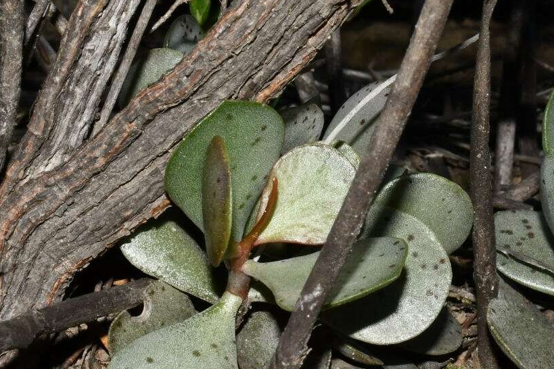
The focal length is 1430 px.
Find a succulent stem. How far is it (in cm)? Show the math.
Pixel: (247, 245)
Edge pixels: (231, 292), (276, 178)
Span in pixels = sqrt((276 - 231)^2 + (292 - 178)^2) = 123 px
Actual span: about 3.6 cm
Distance = focal length * actual span / span in pixels = 1430 * 3.6 / 123 = 41.9 cm
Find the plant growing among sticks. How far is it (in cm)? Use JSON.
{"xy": [272, 261], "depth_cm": 42.0}
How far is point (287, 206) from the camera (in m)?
0.412
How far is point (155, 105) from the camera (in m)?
0.405
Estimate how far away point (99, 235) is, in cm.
41.8
